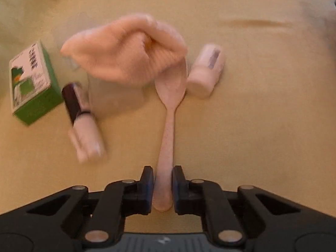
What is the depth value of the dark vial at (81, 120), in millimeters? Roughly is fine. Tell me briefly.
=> Estimated at 187 millimeters.
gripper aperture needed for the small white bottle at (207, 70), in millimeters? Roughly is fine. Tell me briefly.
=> 25 millimeters, roughly.
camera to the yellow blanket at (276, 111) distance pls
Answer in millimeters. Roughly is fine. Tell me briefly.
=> Somewhere near 174 millimeters.
